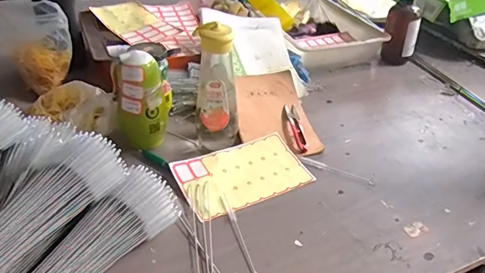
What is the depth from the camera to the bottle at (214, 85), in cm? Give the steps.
Edge pixels: (216, 22), (215, 150)
Physical size parallel to the image plane ~ 20.4 cm
Apparent size = sqrt((216 - 215)**2 + (150 - 22)**2) = 128 px
Focal length ~ 420 px
Distance from the camera = focal length * physical size / apparent size = 420 * 20.4 / 128 = 66.9 cm
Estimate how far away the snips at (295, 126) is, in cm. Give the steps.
Edge pixels: (286, 104), (302, 154)
Physical size parallel to the image plane ~ 9.2 cm
Apparent size = sqrt((302 - 286)**2 + (154 - 104)**2) = 52 px
Distance from the camera = focal length * physical size / apparent size = 420 * 9.2 / 52 = 74.3 cm
